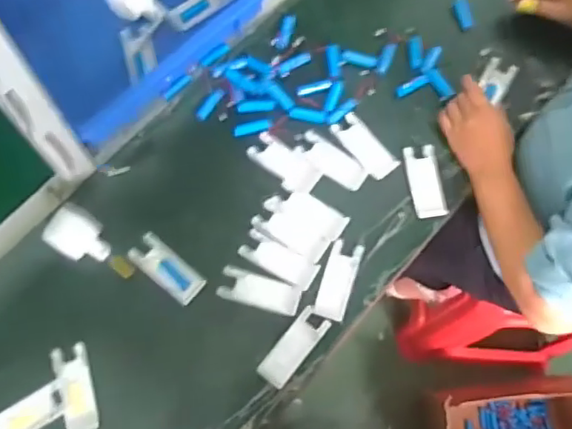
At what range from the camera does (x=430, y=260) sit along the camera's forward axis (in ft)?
3.815

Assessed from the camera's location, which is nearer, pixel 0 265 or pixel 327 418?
pixel 0 265

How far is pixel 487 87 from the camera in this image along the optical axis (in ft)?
3.002

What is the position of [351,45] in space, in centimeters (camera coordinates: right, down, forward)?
(10.3, -26.6, 93.2)

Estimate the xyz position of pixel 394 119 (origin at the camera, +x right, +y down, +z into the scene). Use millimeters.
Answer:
(165, -144, 900)

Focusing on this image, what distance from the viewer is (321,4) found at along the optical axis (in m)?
0.963

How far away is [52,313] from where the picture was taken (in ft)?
2.512

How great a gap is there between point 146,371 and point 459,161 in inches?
20.59

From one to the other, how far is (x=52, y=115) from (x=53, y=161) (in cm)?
8.7

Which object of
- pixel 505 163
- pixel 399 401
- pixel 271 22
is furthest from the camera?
pixel 399 401

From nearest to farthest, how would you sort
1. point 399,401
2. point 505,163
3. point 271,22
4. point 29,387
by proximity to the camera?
point 29,387, point 505,163, point 271,22, point 399,401

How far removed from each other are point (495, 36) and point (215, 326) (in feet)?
2.125

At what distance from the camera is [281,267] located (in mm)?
800

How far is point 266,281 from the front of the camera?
0.793 metres

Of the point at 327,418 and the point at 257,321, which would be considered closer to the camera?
the point at 257,321

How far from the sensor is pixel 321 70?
903 mm

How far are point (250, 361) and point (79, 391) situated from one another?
22.9 cm

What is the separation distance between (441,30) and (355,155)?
27.5 cm

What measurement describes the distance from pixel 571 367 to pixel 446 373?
1.391 feet

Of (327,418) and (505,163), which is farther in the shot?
(327,418)

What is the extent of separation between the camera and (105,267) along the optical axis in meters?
0.795

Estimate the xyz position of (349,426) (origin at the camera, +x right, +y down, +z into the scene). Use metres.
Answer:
(0.173, 0.578, 1.609)

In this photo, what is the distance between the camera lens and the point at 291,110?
0.877m
